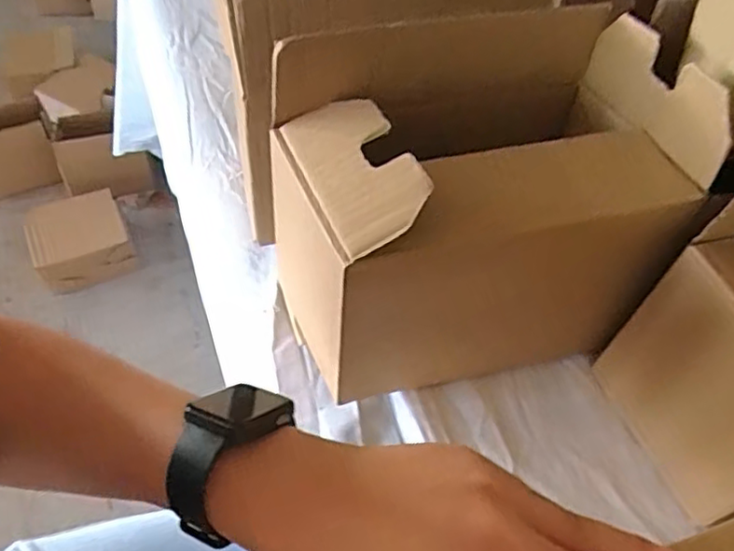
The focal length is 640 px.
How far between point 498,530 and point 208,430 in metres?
0.12

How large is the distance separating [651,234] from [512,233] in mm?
105

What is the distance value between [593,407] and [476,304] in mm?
150

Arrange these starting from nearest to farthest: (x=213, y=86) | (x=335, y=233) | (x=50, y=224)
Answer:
1. (x=335, y=233)
2. (x=213, y=86)
3. (x=50, y=224)

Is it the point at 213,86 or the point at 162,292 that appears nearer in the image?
the point at 213,86

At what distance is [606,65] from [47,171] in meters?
1.28

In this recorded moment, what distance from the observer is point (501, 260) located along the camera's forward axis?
397 millimetres

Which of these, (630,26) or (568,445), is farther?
(568,445)

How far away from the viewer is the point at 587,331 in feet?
1.61

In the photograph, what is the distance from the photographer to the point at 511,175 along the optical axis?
39.7cm

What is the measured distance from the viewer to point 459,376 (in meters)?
0.50

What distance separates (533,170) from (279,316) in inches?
9.51

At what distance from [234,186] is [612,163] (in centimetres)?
34.7

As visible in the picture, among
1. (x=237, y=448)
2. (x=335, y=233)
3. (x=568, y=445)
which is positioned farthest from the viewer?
(x=568, y=445)

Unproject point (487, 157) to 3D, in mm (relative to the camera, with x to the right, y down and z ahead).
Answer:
(76, -74, 407)

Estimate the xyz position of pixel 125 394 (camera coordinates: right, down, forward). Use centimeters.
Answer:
(-11.2, 5.5, 29.2)

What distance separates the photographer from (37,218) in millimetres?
1319

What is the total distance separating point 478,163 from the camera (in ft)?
1.32

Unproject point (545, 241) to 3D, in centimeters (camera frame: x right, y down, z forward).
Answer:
(10.7, -2.1, 39.2)

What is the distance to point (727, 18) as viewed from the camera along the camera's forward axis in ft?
1.28

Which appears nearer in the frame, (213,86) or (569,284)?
(569,284)

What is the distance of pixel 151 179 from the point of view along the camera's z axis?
1413 millimetres

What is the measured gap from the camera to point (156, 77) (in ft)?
4.02
